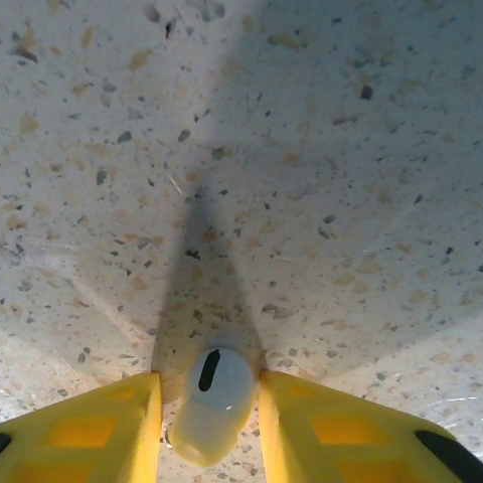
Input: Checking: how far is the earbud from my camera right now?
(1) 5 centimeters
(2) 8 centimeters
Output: (2)
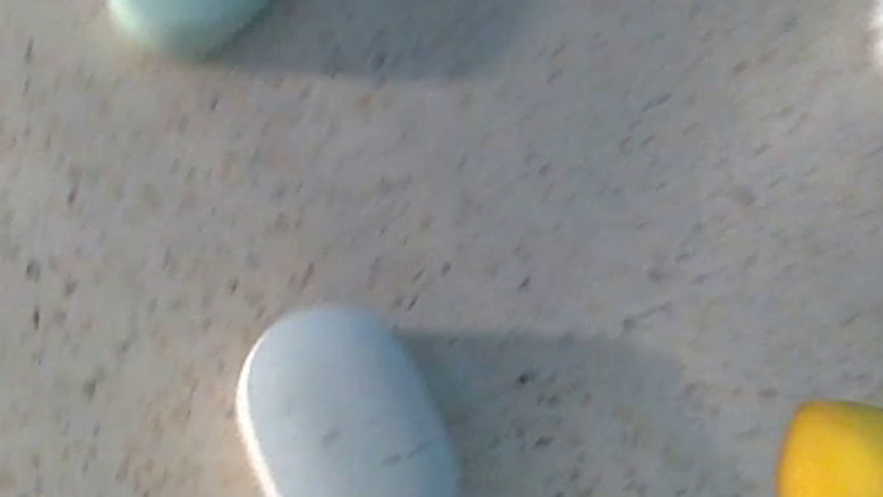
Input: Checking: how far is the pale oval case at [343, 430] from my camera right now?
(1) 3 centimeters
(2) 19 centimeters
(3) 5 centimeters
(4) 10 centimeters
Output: (2)
